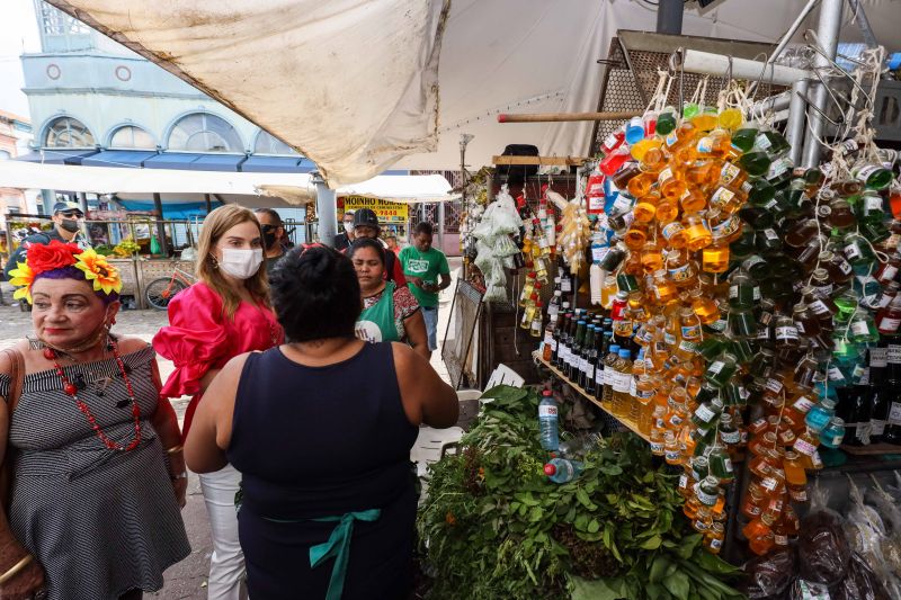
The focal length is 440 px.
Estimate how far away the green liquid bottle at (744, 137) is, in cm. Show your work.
Edge pixels: (731, 138), (755, 138)
Physical size ≈ 7.5 cm
Apparent size = 755 - 731 = 24 px
Depth = focal length * physical size / apparent size = 440 * 7.5 / 24 = 137.5 cm
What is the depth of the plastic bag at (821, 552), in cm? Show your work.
Edge pixels: (824, 509), (824, 583)
Physical size ≈ 29.2 cm
Apparent size = 583 - 509 = 74 px
Depth = focal length * physical size / apparent size = 440 * 29.2 / 74 = 173.6 cm
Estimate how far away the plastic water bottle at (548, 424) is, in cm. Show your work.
Edge pixels: (547, 388), (550, 452)
Physical size ≈ 35.1 cm
Apparent size = sqrt((550 - 547)^2 + (452 - 388)^2) = 64 px
Depth = focal length * physical size / apparent size = 440 * 35.1 / 64 = 241.3 cm
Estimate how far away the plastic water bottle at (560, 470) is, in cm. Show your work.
Edge pixels: (543, 470), (582, 470)
Physical size ≈ 18.6 cm
Apparent size = 582 - 543 = 39 px
Depth = focal length * physical size / apparent size = 440 * 18.6 / 39 = 209.8 cm
